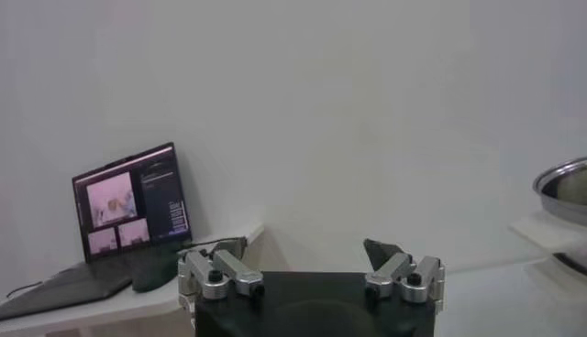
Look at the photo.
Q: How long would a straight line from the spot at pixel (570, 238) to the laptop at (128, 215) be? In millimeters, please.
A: approx 900 millimeters
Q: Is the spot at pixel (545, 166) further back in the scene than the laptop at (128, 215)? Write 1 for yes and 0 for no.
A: 0
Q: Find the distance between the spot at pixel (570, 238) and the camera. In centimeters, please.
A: It's 28.0 centimeters away.
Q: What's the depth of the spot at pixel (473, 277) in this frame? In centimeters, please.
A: Estimated at 60.3 centimeters.
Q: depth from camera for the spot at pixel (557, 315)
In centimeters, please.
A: It's about 45.0 centimeters away.
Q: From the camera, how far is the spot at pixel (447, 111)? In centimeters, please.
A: 61.6 centimeters from the camera.
